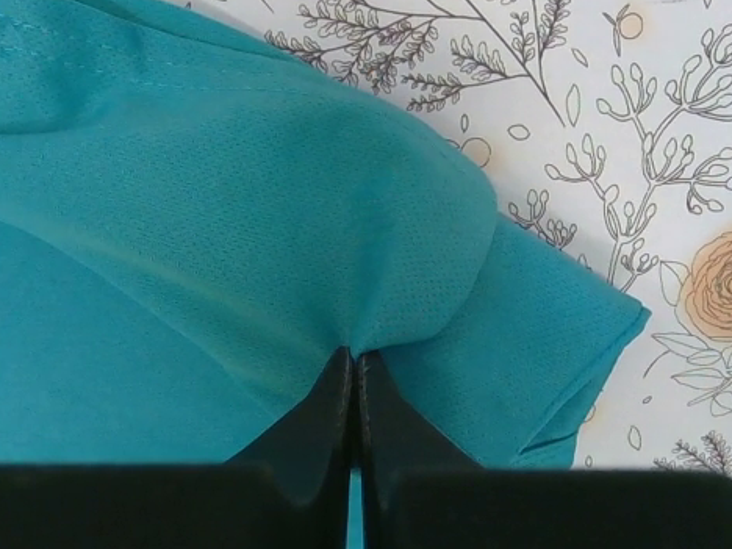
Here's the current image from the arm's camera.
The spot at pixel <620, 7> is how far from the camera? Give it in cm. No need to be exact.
The spot at pixel <620, 7> sits about 17 cm away.
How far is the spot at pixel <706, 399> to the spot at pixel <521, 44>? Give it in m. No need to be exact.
About 0.13 m, straight-line.
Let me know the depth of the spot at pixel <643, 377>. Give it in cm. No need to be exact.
The camera is 20 cm from the spot at pixel <643, 377>.
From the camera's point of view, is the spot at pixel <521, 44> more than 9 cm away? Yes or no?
yes
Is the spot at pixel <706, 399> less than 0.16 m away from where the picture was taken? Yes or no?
no
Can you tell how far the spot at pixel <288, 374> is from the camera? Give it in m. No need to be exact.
Roughly 0.16 m.
